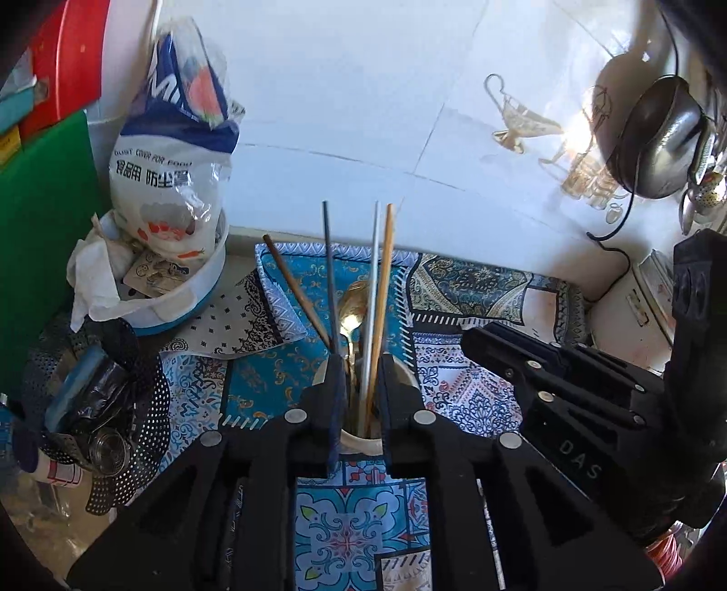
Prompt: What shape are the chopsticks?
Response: They are long, thin and straight, like slender rods.

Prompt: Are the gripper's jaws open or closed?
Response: The gripper's jaws are open.

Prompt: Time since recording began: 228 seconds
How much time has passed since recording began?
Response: 228 seconds have passed since recording began.

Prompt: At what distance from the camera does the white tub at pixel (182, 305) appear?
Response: 217mm

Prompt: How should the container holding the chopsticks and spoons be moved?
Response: Keep it upright and lift gently.

